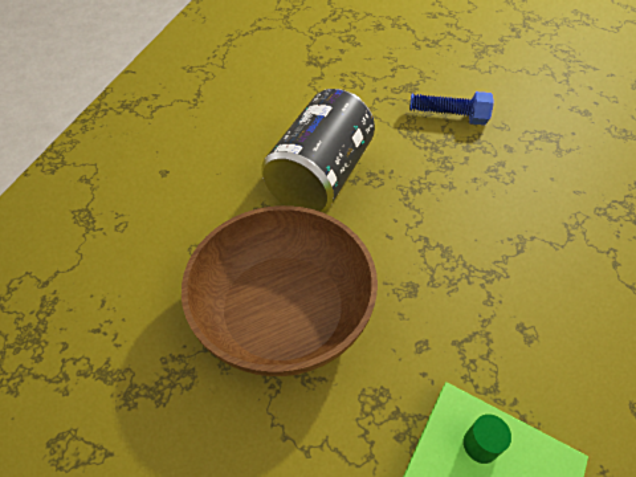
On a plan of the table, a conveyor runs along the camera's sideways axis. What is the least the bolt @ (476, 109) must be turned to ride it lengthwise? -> 8°.
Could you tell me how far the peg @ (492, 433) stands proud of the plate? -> 1 inch.
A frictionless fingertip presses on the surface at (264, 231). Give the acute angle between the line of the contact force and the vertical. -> 63°.
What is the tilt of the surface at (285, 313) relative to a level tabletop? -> 0°.
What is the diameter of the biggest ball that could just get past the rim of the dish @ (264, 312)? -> 6 inches.
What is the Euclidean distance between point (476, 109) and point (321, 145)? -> 8 inches.
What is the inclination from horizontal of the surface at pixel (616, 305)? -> 0°.
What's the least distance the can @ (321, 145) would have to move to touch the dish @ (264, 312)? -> 1 inch.
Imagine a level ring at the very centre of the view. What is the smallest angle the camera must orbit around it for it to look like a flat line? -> 52°.
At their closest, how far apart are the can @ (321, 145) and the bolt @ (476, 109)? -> 3 inches.
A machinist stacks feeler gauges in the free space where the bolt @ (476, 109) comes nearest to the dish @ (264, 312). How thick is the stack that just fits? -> 8 inches.
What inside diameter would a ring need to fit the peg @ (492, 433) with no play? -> 1 inch.
